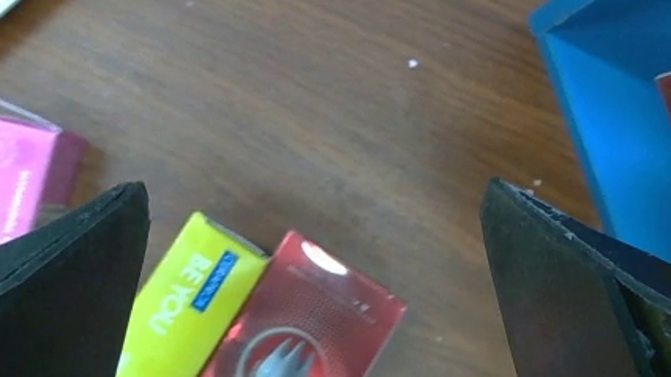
<question>I'm trying to figure out the layout here. Is the pink carton at (24, 160) on the left or the right of the yellow-green carton at (209, 270) in the photo?
A) left
B) right</question>
<answer>A) left</answer>
<question>Moving the pink carton at (24, 160) toward the yellow-green carton at (209, 270): up or down, as seen in the picture?
A) up
B) down</question>
<answer>B) down</answer>
